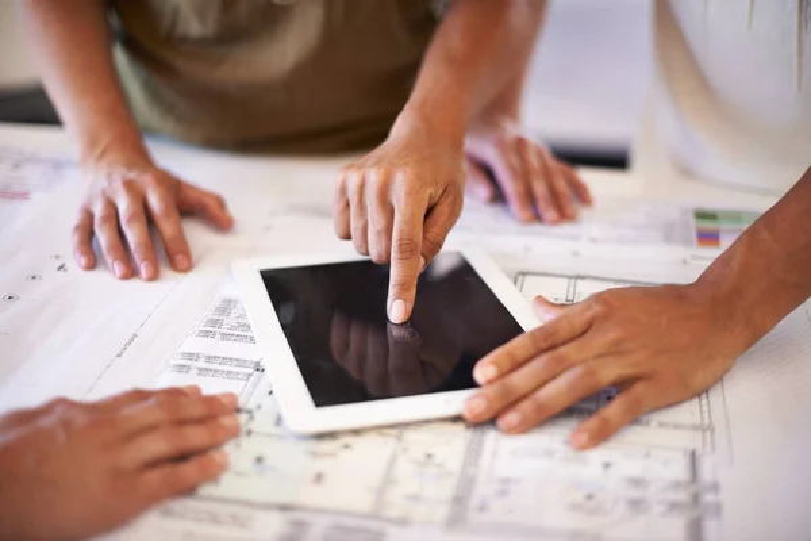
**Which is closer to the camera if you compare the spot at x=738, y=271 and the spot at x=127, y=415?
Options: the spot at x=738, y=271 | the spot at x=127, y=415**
the spot at x=127, y=415

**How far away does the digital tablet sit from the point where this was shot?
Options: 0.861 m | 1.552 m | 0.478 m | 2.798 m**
0.861 m

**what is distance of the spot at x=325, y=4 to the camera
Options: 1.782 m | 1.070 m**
1.070 m

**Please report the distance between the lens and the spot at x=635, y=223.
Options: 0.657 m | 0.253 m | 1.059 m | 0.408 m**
1.059 m

